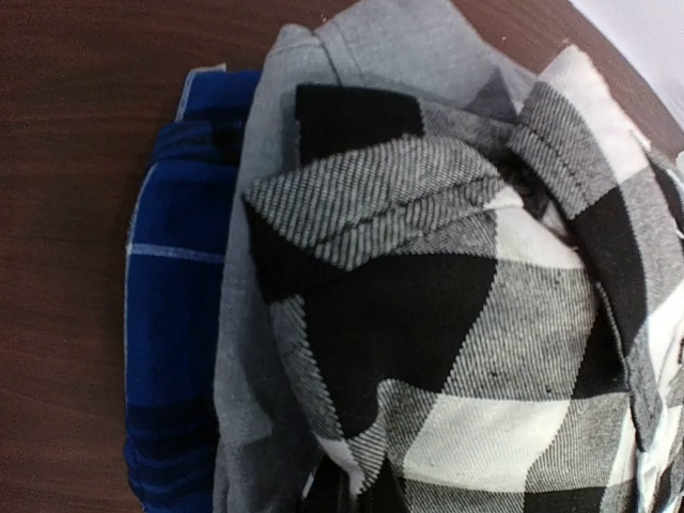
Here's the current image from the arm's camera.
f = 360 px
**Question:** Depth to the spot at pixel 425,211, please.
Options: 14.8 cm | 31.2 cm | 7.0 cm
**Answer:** 7.0 cm

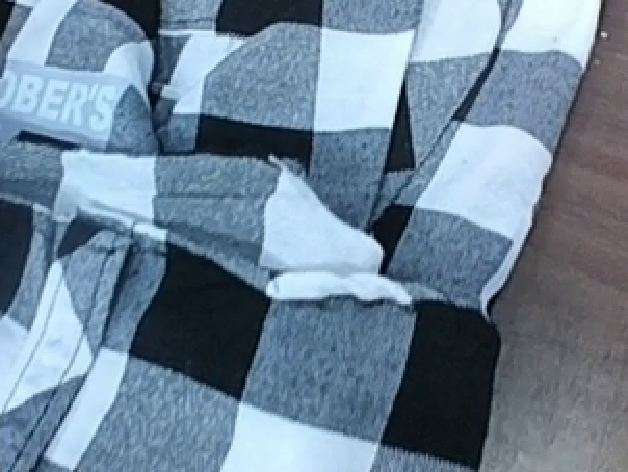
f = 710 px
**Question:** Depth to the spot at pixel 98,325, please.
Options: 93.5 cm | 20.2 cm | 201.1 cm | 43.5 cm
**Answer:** 20.2 cm

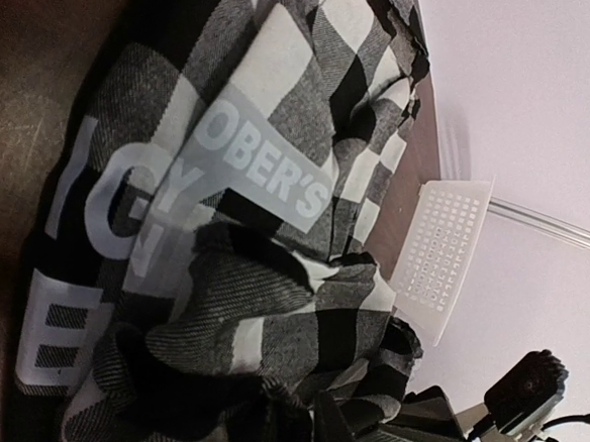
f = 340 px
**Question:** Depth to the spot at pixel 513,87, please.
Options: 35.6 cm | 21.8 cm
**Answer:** 35.6 cm

